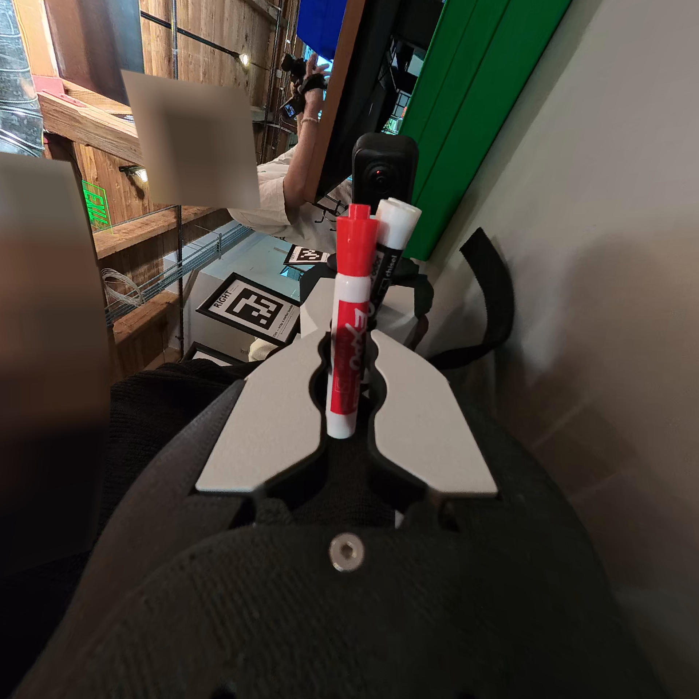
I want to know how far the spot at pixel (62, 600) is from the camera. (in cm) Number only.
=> 21.1
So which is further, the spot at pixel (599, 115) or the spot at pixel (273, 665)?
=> spot at pixel (599, 115)
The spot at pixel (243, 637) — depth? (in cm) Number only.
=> 4.1
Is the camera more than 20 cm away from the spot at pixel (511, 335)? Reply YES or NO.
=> NO
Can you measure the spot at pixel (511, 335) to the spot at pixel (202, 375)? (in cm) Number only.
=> 38.8
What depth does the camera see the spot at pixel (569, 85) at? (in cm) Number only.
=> 20.6
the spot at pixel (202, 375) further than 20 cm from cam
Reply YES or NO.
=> YES
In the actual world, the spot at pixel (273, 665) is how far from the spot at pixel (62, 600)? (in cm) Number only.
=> 29.5
